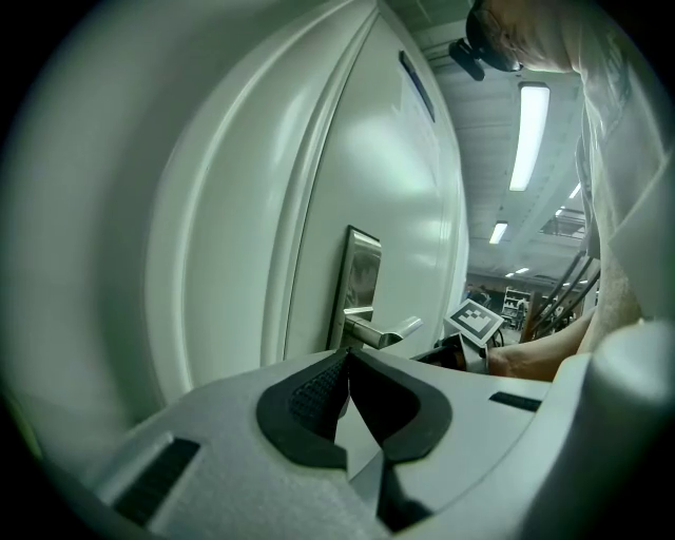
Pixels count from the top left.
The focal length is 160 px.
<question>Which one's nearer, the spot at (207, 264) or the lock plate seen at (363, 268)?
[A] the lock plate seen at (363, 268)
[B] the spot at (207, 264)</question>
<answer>[B] the spot at (207, 264)</answer>
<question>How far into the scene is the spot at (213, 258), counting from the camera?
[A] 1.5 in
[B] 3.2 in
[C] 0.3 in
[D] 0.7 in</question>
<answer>[B] 3.2 in</answer>
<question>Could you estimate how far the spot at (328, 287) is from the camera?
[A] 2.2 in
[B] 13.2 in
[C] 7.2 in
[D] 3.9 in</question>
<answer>[C] 7.2 in</answer>
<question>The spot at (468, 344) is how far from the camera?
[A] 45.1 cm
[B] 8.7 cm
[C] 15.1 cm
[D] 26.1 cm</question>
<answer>[C] 15.1 cm</answer>
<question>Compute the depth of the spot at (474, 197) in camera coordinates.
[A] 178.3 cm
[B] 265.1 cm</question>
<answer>[A] 178.3 cm</answer>
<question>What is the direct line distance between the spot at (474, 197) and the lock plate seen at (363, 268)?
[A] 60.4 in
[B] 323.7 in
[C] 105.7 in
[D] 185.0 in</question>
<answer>[C] 105.7 in</answer>
